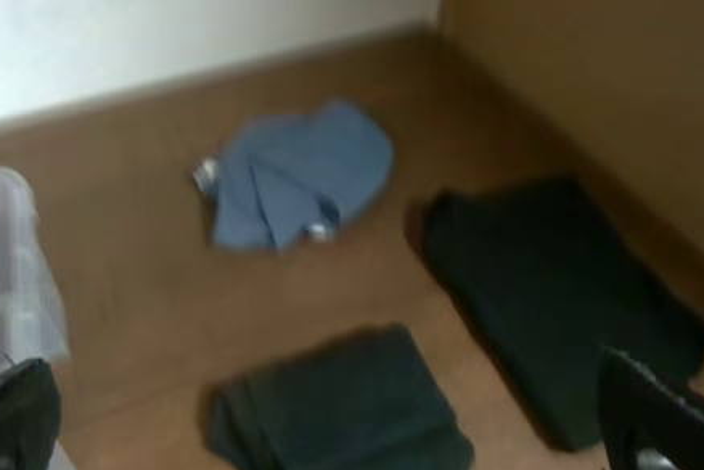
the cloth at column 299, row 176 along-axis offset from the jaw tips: 40.2 centimeters
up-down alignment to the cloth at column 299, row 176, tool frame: 12.4 centimeters down
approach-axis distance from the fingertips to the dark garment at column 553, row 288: 32.5 centimeters
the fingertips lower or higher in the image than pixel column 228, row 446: higher
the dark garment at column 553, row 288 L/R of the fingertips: right
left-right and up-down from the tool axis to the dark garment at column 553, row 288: 22.5 centimeters to the right / 20.2 centimeters down
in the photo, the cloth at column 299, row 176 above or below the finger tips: above
